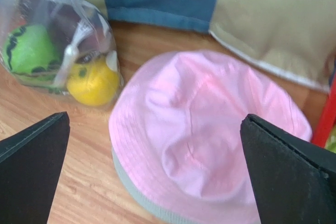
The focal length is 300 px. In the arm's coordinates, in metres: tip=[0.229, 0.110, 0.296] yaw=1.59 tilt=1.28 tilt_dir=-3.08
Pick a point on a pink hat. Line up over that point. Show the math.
Pink hat: pixel (202, 127)
Spot straight below the gripper: (179, 162)
Offset right in the picture ≈ 0.025 m
Offset up in the picture ≈ 0.034 m
Picture right, in the arm's axes = (cos(yaw), sin(yaw)) = (cos(1.59), sin(1.59)) = (-0.019, 1.000)
Picture up, in the arm's axes = (-sin(yaw), cos(yaw)) = (-1.000, -0.019)
Move = offset right × picture right + offset up × picture up = 0.025 × (-0.019, 1.000) + 0.034 × (-1.000, -0.019) = (-0.034, 0.024) m
Target = tip + move = (0.229, 0.110) + (-0.034, 0.024) = (0.195, 0.134) m
Length of the move = √((-0.034)² + 0.024²) = 0.042 m
Lined up to begin with (within 0.02 m)? 0.042 ≥ 0.02, so no
